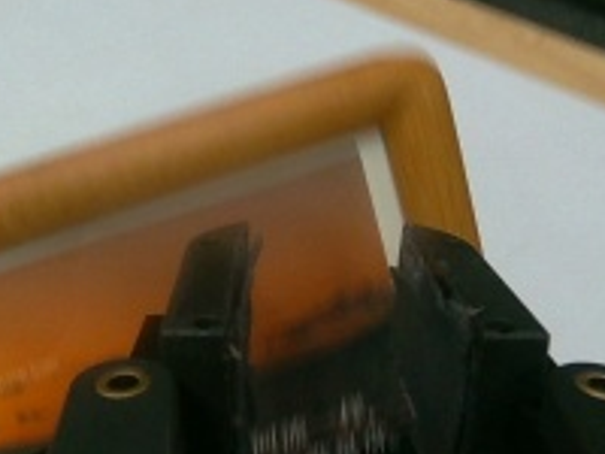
Find the depth of pixel (527, 282). Approximately 27 cm.
How far away from the viewer does pixel (58, 346) sit? Approximately 12 cm.
What is the depth value of pixel (122, 301)? Approximately 12 cm.
Which has more distance from the camera: pixel (273, 219) or pixel (58, 83)? Pixel (58, 83).
From where this photo was taken, how far away is pixel (125, 62)? Approximately 36 cm.
Determine whether pixel (252, 68) is positioned at a distance of less than 20 cm from the camera. Yes or no? No.
Measure the straight-line distance from pixel (252, 68) to pixel (58, 346). Approximately 28 cm.
